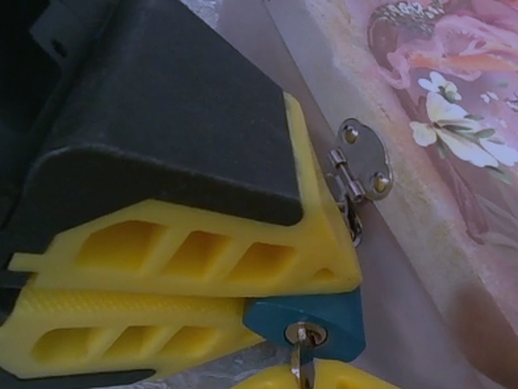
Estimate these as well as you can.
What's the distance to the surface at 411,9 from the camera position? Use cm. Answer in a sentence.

Measured from the camera, the surface at 411,9 is 16.4 cm away.

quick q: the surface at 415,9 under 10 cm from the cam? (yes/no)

no

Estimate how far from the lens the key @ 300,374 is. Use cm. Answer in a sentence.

Looking through the camera, the key @ 300,374 is about 8.6 cm away.

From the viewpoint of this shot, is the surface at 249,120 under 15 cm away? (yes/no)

yes

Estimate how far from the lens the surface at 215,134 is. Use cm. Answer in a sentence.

The camera is separated from the surface at 215,134 by 6.9 cm.

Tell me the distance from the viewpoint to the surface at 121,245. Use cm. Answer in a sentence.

The estimated depth of the surface at 121,245 from the camera is 7.1 cm.

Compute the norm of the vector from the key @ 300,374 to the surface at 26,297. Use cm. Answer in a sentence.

A straight line from the key @ 300,374 to the surface at 26,297 would be 4.4 cm long.

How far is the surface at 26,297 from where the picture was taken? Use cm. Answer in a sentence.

Relative to the camera, the surface at 26,297 sits at a depth of 7.4 cm.

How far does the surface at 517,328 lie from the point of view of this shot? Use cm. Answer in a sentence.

In camera coordinates, the surface at 517,328 has a depth of 9.4 cm.

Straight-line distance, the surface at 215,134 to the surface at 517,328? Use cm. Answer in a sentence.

A straight line from the surface at 215,134 to the surface at 517,328 would be 6.9 cm long.

